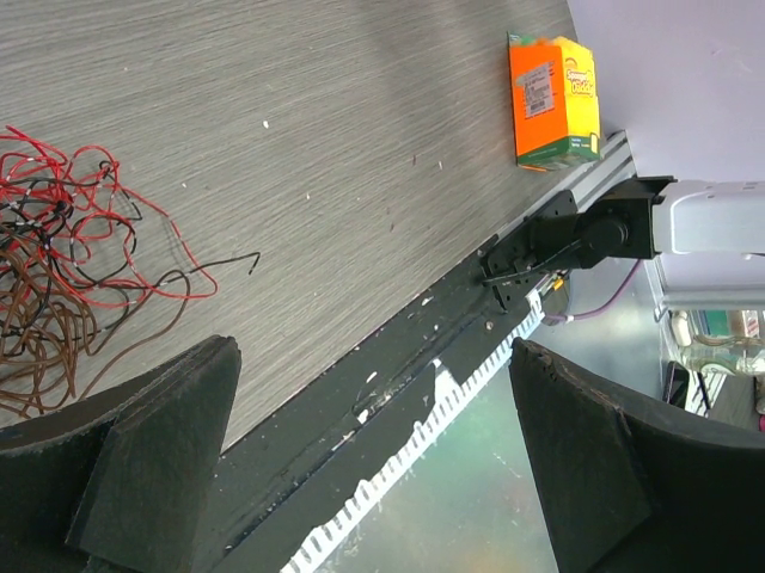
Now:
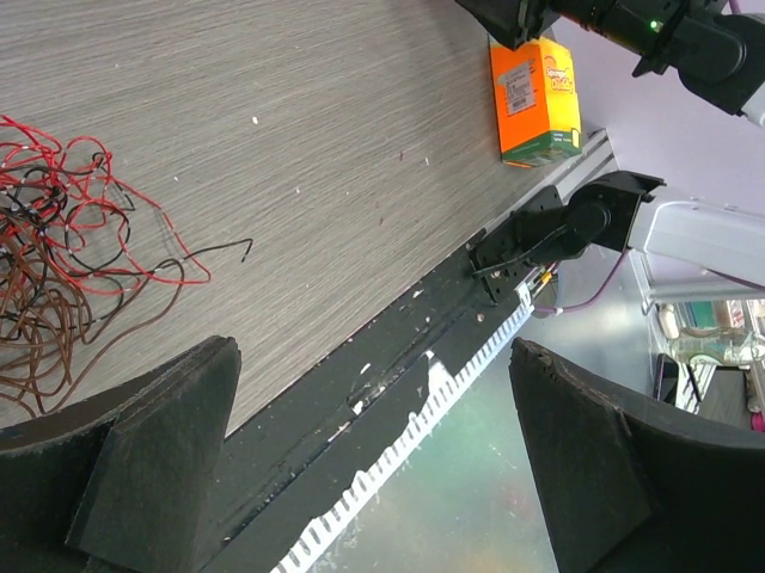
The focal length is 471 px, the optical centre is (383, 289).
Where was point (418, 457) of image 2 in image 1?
[422, 466]
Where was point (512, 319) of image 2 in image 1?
[521, 326]
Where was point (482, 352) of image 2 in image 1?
[490, 360]
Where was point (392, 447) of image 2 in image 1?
[396, 456]
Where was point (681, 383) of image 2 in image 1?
[691, 391]
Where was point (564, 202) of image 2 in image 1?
[580, 208]
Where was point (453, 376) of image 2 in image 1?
[460, 385]
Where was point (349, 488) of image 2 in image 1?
[352, 497]
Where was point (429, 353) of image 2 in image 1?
[437, 362]
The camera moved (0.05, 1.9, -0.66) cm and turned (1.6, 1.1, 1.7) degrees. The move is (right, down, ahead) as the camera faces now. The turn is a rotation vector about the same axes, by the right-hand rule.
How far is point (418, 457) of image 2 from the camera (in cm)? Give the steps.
In image 1: (422, 466)
Lens distortion: small
With the camera's turn undone = (422, 466) rotated by (-1.6, -1.1, -1.7) degrees = (419, 480)
Shift in y = 480 - 457 = 23 px
Pixels from centre = 480 - 289 = 191 px
Depth = (focal length * move down - pixels from centre * move ahead) / shift = (471 * 1.9 - 191 * (-0.66)) / 23 = (894.9 - (-126.06)) / 23 = 1020.96 / 23 = 44.4 cm
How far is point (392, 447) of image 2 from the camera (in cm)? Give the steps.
In image 1: (396, 456)
Lens distortion: small
With the camera's turn undone = (396, 456) rotated by (-1.6, -1.1, -1.7) degrees = (392, 471)
Shift in y = 471 - 447 = 24 px
Pixels from centre = 471 - 289 = 182 px
Depth = (focal length * move down - pixels from centre * move ahead) / shift = (471 * 1.9 - 182 * (-0.66)) / 24 = (894.9 - (-120.12)) / 24 = 1015.02 / 24 = 42.3 cm
